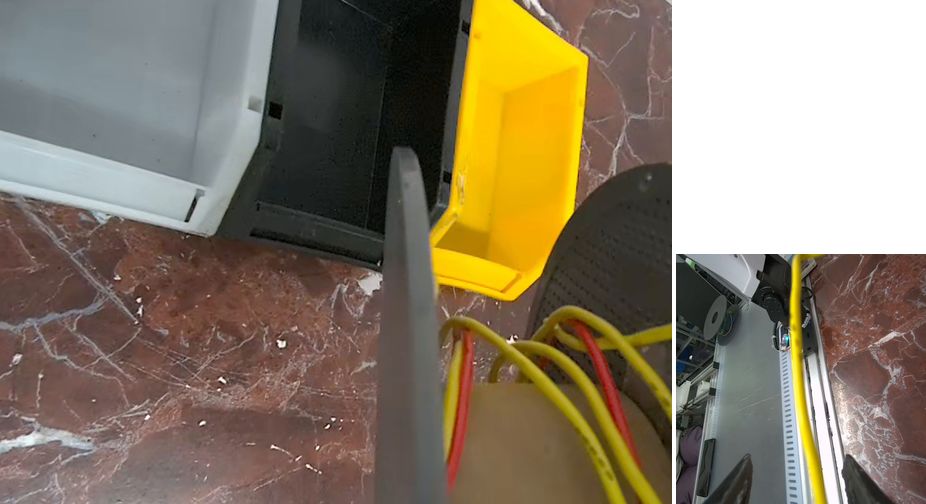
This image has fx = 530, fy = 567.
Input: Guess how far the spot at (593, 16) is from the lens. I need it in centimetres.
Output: Approximately 52.5 centimetres.
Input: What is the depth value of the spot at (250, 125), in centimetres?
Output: Approximately 26.7 centimetres.
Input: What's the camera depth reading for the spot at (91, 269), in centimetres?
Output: Approximately 30.5 centimetres.
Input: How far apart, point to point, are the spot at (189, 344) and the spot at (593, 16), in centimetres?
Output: Approximately 48.4 centimetres.
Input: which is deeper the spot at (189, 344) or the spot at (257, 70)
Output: The spot at (189, 344).
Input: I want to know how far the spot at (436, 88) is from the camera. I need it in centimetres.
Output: Approximately 34.2 centimetres.
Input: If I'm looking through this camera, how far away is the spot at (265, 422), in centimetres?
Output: Approximately 34.5 centimetres.
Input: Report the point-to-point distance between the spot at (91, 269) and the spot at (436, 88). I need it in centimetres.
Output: Approximately 22.3 centimetres.
